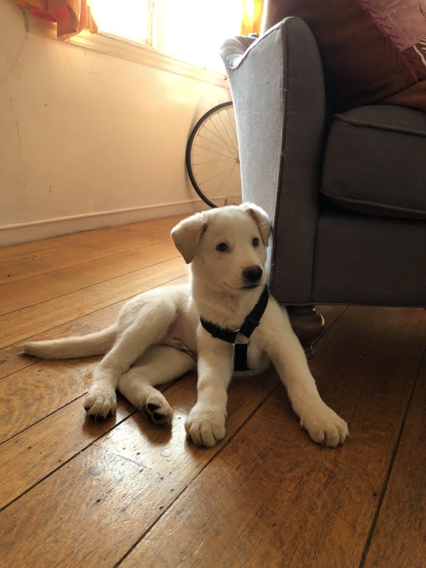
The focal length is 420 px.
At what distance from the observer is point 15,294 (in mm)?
1862

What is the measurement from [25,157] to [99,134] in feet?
2.15

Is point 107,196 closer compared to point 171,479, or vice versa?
point 171,479

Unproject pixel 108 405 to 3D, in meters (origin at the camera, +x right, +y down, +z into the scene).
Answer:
(-0.26, 0.31, 1.05)

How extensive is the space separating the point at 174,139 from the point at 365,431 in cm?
333

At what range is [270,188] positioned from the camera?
1252 mm

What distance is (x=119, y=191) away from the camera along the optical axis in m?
3.34

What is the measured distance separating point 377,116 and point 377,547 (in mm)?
965

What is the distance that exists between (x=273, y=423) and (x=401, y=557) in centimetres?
41

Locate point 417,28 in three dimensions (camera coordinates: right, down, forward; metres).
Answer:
(0.57, -0.71, 1.16)

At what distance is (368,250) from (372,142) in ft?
0.96

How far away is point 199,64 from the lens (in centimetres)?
387

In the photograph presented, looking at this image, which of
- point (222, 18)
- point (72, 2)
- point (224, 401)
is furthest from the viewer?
point (222, 18)

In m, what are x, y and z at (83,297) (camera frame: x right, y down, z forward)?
(-0.58, 0.06, 1.87)

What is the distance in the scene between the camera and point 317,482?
838 millimetres

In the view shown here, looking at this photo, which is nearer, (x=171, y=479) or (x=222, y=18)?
(x=171, y=479)

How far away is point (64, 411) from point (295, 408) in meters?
0.59

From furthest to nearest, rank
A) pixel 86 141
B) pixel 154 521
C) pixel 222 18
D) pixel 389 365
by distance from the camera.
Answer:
pixel 222 18 > pixel 86 141 > pixel 389 365 > pixel 154 521

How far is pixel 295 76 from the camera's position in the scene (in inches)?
43.1

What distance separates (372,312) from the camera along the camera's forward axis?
1843 millimetres

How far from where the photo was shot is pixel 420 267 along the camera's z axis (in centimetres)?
118

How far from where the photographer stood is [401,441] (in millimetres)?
969

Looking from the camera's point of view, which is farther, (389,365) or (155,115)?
(155,115)
